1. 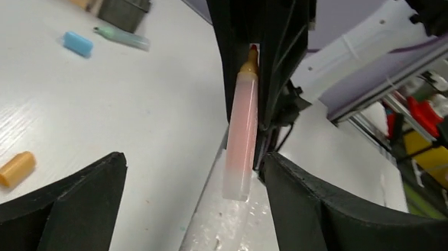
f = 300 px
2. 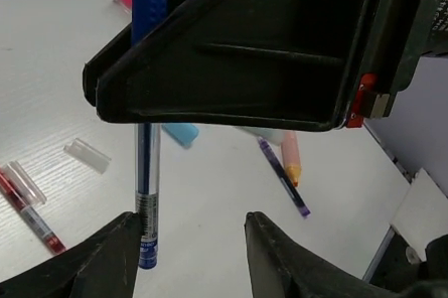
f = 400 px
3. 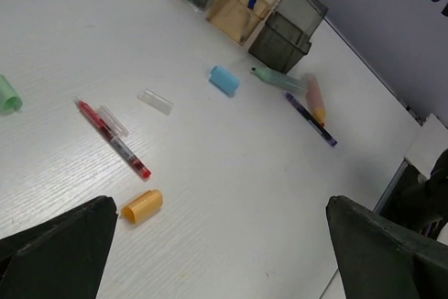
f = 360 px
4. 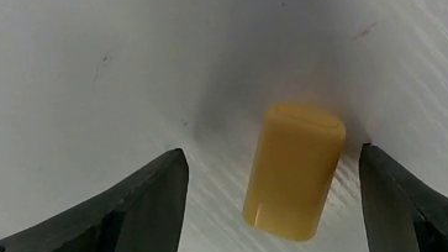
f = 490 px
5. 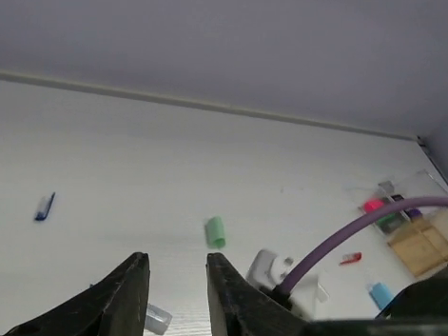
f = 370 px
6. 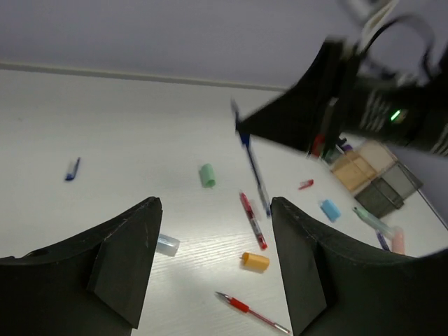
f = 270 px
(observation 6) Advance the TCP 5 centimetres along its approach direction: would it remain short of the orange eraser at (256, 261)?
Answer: yep
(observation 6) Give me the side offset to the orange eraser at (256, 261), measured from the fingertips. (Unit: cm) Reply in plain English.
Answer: Approximately 5.6 centimetres to the right.
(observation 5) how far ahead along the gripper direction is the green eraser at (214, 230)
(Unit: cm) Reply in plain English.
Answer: 23.4 centimetres ahead.
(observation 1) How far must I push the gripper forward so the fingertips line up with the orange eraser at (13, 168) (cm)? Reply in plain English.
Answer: It's 8.4 centimetres.
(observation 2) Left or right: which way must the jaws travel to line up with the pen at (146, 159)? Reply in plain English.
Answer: It's left for the pen at (146, 159).
